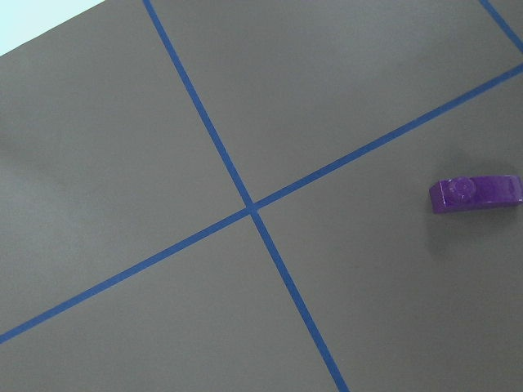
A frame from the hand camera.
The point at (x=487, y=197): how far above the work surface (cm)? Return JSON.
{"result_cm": 3.9}
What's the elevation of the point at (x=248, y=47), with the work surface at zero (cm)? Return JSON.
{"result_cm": 0.0}
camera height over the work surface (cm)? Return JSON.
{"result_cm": 46.2}
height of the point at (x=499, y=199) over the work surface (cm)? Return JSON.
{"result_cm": 3.6}
